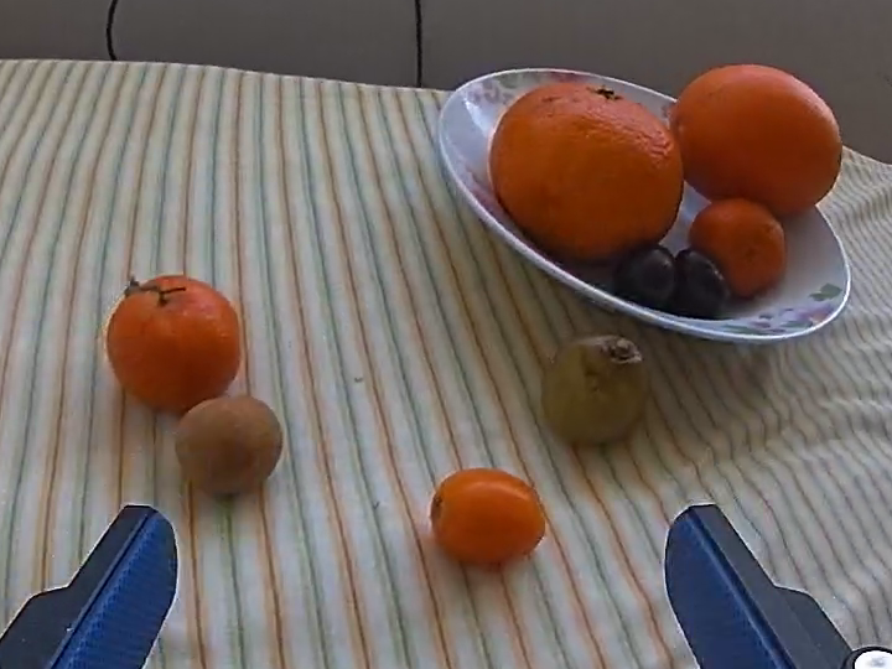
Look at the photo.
Roughly how far is the small brown fruit located at (226,441) from the flowered plate located at (810,296) in the actual scene, in centimeters? A rough figure will do. Number only. -> 22
What depth would a depth sensor at the camera report for the small brown fruit located at (226,441), in centimeters? A rough figure will do. Number only. -> 18
I want to know how far the flowered plate is from the camera. I need it in centimeters. A rough figure will do. Number only. -> 27
